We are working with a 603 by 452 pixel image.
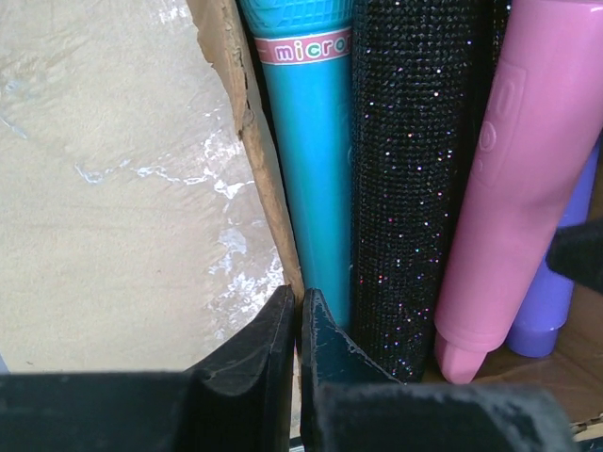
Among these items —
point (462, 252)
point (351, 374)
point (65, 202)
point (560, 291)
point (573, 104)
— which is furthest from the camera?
point (65, 202)

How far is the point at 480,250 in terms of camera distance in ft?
0.47

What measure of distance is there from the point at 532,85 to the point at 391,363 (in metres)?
0.12

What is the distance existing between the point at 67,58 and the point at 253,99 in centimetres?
18.4

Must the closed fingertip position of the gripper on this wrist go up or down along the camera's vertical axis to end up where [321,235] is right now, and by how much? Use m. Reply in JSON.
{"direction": "up", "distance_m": 0.021}

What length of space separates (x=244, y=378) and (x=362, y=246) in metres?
0.10

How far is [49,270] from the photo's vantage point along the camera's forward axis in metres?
0.28

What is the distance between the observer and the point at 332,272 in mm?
172

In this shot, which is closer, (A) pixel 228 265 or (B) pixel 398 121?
(B) pixel 398 121

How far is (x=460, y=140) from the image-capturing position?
132 mm

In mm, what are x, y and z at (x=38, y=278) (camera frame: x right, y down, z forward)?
(-178, 35, 281)

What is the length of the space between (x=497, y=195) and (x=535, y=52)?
0.144 ft

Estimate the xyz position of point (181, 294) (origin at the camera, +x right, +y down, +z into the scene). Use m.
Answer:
(-0.083, 0.047, 0.285)

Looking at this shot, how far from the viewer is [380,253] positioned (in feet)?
0.51

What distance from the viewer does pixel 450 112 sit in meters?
0.12

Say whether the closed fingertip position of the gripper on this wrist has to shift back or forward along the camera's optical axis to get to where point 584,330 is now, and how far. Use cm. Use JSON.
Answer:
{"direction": "forward", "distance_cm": 3.2}

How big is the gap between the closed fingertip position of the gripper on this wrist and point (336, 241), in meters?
0.03

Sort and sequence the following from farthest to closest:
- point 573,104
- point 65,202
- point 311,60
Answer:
point 65,202 > point 311,60 > point 573,104

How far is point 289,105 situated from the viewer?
139mm

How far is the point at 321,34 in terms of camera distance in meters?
0.13

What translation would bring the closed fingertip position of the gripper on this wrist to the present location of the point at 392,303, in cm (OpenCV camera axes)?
(3.7, 0.6, 1.4)

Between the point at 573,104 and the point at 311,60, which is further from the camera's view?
the point at 311,60

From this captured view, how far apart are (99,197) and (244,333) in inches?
8.30

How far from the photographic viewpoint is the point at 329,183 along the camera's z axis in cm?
15.2

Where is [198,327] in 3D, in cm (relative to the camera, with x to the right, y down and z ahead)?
(-7.3, 7.2, 29.1)

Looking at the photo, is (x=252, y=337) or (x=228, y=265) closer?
(x=252, y=337)

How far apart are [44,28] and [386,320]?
25.4 cm
